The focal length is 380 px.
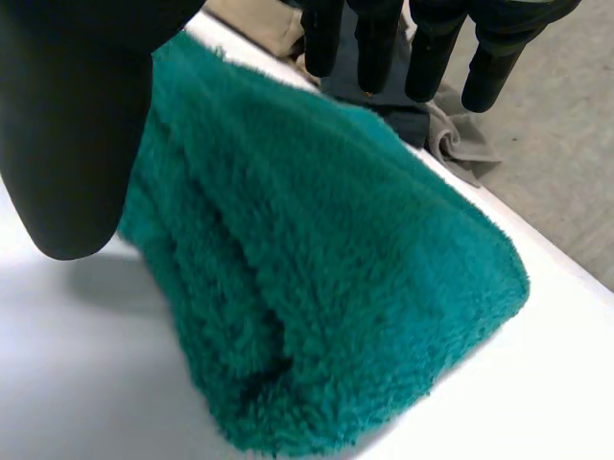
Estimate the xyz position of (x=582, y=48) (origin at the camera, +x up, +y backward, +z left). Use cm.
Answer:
(30.4, -63.6, -47.4)

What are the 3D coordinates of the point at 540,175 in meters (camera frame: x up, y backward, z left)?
(0.091, -0.666, -0.421)

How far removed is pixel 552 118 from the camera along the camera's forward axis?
660 mm

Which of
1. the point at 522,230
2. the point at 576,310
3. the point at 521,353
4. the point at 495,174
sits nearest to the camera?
the point at 521,353

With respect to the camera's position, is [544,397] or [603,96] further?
[603,96]

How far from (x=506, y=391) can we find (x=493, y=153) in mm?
654

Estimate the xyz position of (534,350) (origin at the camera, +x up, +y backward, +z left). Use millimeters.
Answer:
(-76, -229, -141)

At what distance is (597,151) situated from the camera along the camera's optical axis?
0.61m

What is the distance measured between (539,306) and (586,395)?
0.09 m

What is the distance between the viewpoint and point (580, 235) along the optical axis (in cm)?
61.4

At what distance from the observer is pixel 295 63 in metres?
0.57

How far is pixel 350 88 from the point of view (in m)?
0.53

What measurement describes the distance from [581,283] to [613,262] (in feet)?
0.48

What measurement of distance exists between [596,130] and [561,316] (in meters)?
0.47

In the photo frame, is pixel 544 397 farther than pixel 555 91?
No

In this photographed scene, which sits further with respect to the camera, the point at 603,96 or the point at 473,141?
the point at 473,141

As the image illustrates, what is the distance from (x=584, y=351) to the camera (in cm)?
27.2

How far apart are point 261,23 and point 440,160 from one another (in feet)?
1.18

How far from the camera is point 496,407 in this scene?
165mm

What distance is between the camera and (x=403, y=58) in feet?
1.84

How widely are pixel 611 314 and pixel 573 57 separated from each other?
0.47 m

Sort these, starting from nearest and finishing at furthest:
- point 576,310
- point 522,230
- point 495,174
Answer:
point 576,310 → point 522,230 → point 495,174

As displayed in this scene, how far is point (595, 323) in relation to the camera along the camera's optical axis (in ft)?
1.13
